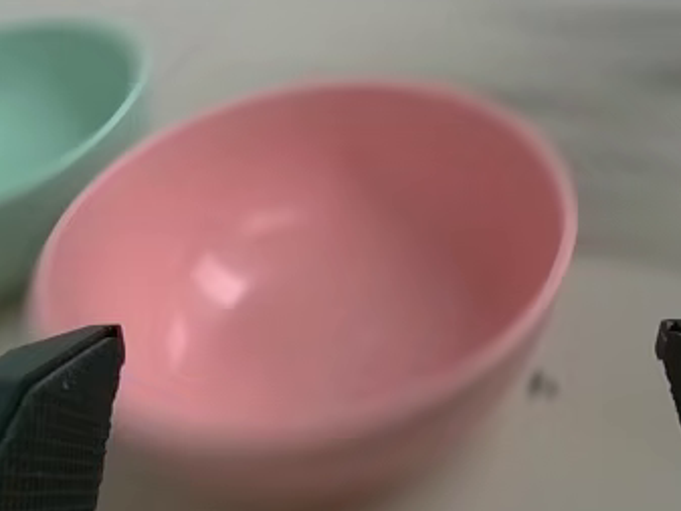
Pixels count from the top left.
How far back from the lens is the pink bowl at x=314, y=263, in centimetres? Close to 26.2 centimetres.
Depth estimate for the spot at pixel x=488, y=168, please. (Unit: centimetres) Roughly 23.6 centimetres.
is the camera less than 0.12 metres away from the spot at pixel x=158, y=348 no
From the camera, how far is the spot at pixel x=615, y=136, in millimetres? Close to 307 millimetres.
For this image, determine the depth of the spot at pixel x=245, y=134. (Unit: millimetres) It's roughly 263 millimetres from the lens.
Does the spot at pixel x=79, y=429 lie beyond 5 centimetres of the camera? yes
